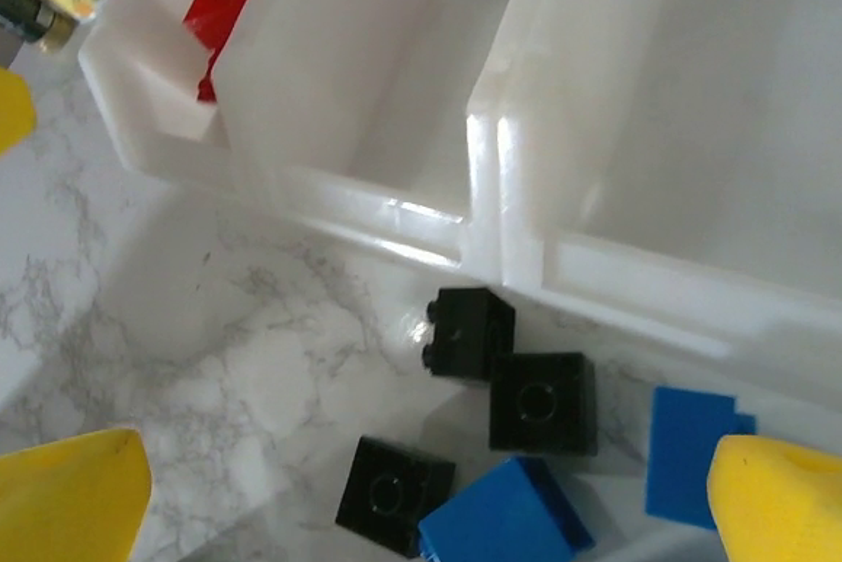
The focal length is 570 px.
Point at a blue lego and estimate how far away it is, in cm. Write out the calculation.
Position in the image: (692, 420)
Edges: (688, 523), (707, 393)
Size in the image = √((707 - 688)² + (523 - 393)²) = 131 px
True size ≈ 3.1 cm
Distance = focal length · true size / size in the image = 570 · 3.1 / 131 = 13.5 cm
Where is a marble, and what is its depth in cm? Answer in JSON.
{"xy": [130, 299], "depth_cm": 32.9}
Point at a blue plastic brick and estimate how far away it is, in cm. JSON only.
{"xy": [508, 532], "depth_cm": 16.7}
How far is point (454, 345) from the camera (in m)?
0.195
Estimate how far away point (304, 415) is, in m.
0.250
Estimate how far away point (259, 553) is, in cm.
23.6
